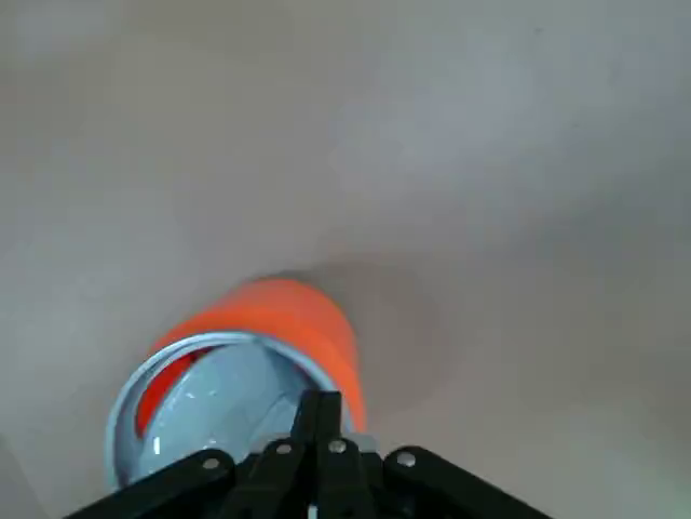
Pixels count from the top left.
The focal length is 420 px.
Q: Looking at this photo, what's the depth of the point at [541, 423] (cm)? Format: JSON
A: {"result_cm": 49.4}
Q: is the point at [400, 120] further away than 91 centimetres from cam
Format: JSON
A: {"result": false}
Q: Has the point at [19, 329] got more than 25 centimetres of space between it and the camera? Format: JSON
A: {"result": true}
Q: Between the point at [348, 363] and the point at [92, 438], what's closest to the camera? Format: JSON
A: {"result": "point at [348, 363]"}
